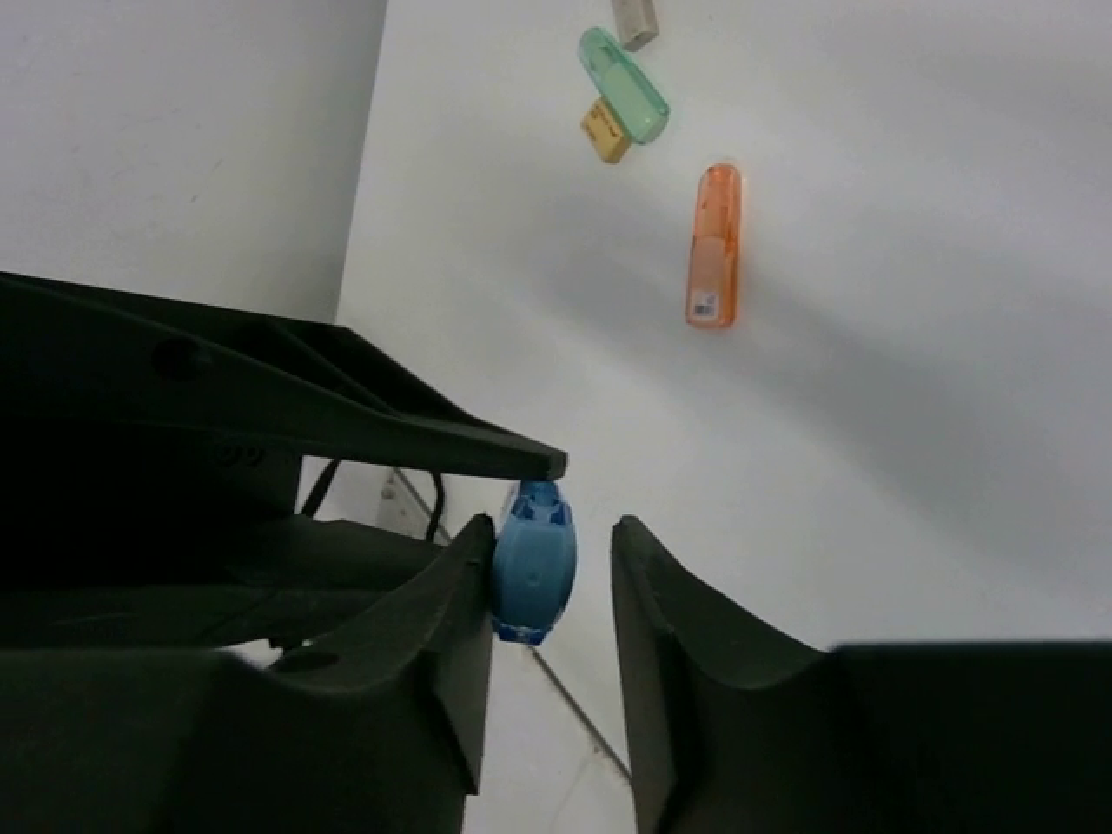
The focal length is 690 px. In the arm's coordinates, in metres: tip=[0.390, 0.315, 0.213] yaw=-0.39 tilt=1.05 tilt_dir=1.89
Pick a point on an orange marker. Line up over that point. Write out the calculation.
Orange marker: at (716, 235)
Going straight down, the gripper lands at: (942, 426)
Offset right in the picture ≈ -0.112 m
Offset up in the picture ≈ 0.091 m
Picture right, in the arm's axes = (cos(yaw), sin(yaw)) = (cos(-0.39), sin(-0.39)) = (0.925, -0.380)
Picture up, in the arm's axes = (-sin(yaw), cos(yaw)) = (0.380, 0.925)
Move = offset right × picture right + offset up × picture up = -0.112 × (0.925, -0.380) + 0.091 × (0.380, 0.925) = (-0.069, 0.127) m
Target = tip + move = (0.390, 0.315) + (-0.069, 0.127) = (0.321, 0.442) m
Distance to move = √((-0.069)² + 0.127²) = 0.145 m
Lined up already (within 0.02 m)? 0.145 ≥ 0.02, so no
